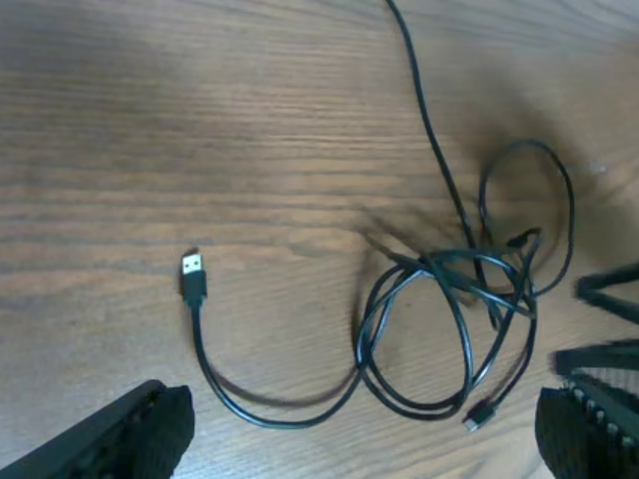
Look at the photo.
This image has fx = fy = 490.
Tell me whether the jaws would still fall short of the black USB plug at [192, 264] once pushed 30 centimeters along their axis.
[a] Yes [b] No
[b] No
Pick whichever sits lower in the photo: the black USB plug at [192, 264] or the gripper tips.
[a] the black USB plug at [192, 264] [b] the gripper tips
[b] the gripper tips
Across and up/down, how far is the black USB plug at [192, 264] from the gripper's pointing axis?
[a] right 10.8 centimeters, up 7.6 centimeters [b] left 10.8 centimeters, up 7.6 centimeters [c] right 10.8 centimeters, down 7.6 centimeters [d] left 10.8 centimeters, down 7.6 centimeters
[d] left 10.8 centimeters, down 7.6 centimeters
